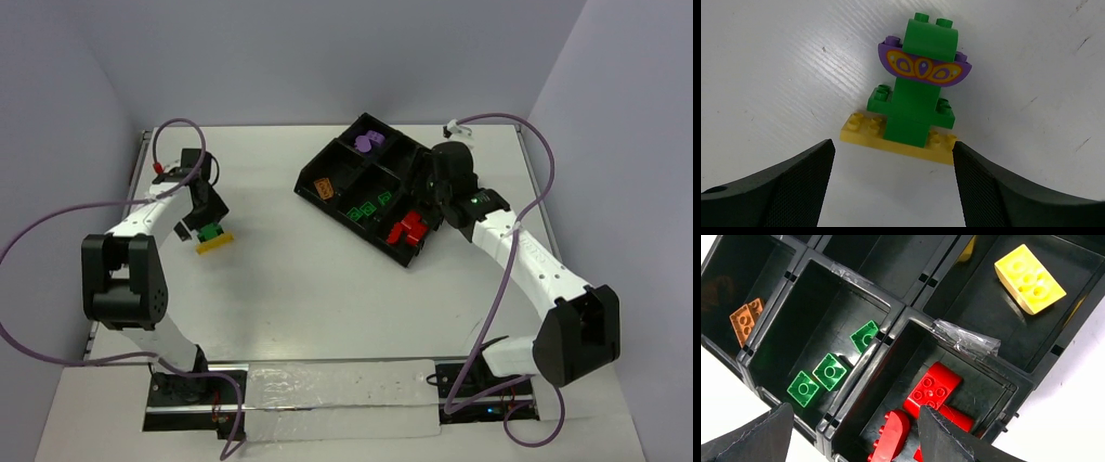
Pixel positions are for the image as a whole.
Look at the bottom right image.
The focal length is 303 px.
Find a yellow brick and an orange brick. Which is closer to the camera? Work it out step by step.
Yellow brick: at (1029, 278), depth ≈ 28.6 cm
Orange brick: at (745, 320), depth ≈ 39.1 cm
Compare the depths: 28.6 < 39.1
Closer to the camera: yellow brick
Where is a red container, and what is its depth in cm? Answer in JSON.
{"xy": [936, 389], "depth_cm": 29.9}
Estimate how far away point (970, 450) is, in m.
0.088
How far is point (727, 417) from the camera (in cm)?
41.6
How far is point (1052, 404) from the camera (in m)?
0.290
